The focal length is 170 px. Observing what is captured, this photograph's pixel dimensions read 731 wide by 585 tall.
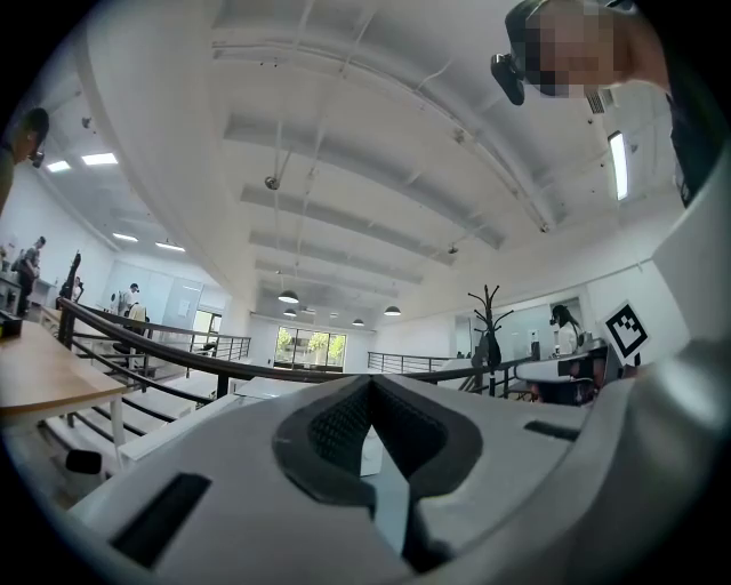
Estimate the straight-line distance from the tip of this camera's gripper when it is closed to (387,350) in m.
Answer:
6.40

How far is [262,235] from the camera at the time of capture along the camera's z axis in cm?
403.8

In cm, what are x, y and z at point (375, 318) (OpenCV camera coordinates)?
(30.0, 111.2, 658.1)

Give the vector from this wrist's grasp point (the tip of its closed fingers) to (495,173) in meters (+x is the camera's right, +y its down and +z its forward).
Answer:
(1.830, -1.733, 1.748)

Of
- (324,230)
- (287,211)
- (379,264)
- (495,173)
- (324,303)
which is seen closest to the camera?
(495,173)

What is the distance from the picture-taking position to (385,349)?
241.08 inches

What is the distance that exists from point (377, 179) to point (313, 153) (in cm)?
101.1

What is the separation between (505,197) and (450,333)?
3828 millimetres

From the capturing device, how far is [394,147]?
6.618ft

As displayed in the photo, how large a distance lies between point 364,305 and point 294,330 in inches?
112.02

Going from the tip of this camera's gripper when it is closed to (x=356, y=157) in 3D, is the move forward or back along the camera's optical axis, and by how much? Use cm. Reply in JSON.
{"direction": "forward", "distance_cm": 209.8}

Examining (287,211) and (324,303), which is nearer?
(287,211)

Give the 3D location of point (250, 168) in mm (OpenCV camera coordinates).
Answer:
(-1993, -2071, 2246)

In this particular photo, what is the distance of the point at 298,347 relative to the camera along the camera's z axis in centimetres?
570.1

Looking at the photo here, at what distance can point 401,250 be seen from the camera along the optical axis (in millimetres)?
4481

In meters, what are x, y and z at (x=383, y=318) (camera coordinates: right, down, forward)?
(0.605, 1.104, 6.524)

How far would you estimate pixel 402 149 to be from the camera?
2022 mm

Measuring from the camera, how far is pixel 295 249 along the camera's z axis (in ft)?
14.33

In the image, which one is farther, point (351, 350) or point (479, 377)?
point (351, 350)

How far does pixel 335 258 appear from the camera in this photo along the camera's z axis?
4.83 meters

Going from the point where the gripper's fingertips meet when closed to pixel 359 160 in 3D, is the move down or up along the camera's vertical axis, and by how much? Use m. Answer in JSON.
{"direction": "up", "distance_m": 2.010}

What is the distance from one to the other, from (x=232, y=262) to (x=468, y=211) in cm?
531.0

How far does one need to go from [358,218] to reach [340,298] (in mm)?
3670

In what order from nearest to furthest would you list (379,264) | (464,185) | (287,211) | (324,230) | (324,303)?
(464,185) → (287,211) → (324,230) → (379,264) → (324,303)

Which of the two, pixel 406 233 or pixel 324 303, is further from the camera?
pixel 324 303

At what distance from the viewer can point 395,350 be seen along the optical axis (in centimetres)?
587.9

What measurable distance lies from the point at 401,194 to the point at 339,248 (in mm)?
2456
